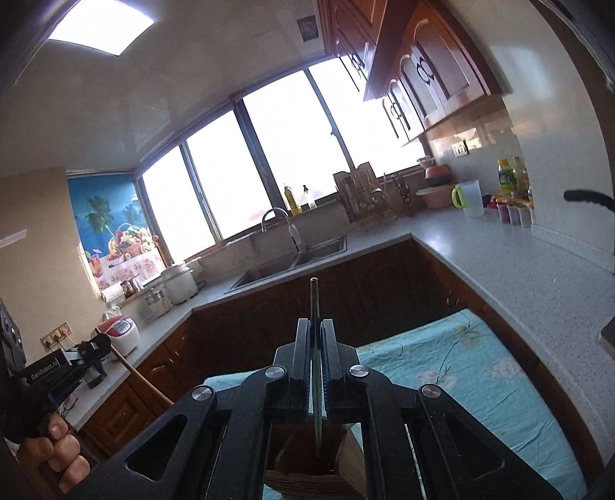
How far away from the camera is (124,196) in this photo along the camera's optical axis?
67.38 inches

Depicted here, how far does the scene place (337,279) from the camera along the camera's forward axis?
1.225 meters

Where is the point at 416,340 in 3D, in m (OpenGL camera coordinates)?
(0.232, -0.170, -0.473)

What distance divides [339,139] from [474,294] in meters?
1.563

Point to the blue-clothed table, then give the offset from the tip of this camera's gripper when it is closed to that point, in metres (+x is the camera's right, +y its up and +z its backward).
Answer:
(461, 369), offset (0.275, -0.159, -0.213)

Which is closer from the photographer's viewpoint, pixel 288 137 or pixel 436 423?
pixel 436 423

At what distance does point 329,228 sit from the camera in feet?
5.508

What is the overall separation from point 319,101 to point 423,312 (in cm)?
171.3

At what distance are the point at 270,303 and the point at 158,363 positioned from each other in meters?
0.746

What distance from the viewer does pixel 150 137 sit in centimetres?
156.3

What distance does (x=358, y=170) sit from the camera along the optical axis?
147.6 cm

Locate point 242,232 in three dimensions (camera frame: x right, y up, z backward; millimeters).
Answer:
(-591, 263, -1936)

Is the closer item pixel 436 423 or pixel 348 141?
pixel 436 423

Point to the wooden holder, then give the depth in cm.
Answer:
[308, 458], 20.9 cm

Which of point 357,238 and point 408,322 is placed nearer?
point 408,322

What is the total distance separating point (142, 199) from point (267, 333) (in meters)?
1.957

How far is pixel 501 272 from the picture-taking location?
460 mm

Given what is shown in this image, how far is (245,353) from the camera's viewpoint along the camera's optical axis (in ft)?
4.795

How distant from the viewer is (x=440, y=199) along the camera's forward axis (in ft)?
4.121

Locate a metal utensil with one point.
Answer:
(315, 346)
